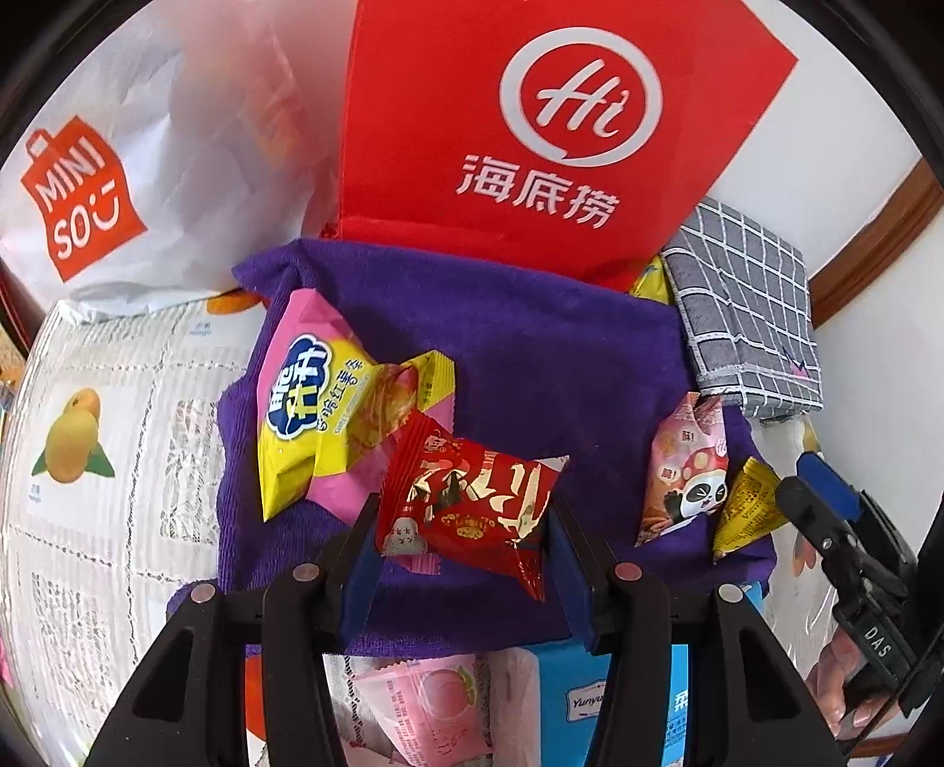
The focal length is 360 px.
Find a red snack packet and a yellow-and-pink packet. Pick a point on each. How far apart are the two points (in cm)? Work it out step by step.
Red snack packet: pixel (472, 508), depth ≈ 10.3 cm
Yellow-and-pink packet: pixel (319, 413), depth ≈ 11.8 cm
Difference in the image plane ≈ 5.9 cm
Depth difference = 11.8 - 10.3 = 1.5 cm
Straight-line distance = √(difference in the image plane² + depth difference²) = √(5.9² + 1.5²) = 6.1 cm
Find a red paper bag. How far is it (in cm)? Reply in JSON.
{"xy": [531, 118], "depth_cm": 13.4}
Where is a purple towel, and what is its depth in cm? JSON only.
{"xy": [531, 343], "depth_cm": 23.5}
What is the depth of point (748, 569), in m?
0.17
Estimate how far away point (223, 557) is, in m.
0.11
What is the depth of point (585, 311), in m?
0.24
